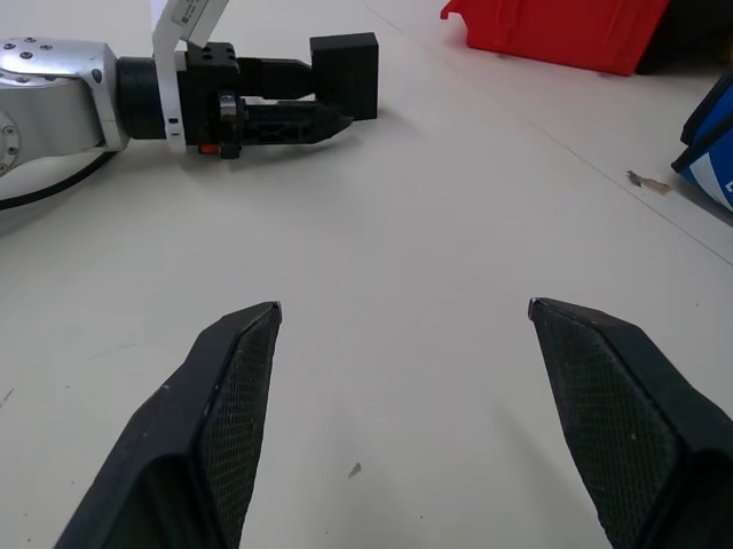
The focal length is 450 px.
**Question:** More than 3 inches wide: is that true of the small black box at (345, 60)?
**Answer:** Nope.

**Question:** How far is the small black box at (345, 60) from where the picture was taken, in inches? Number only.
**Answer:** 11.7

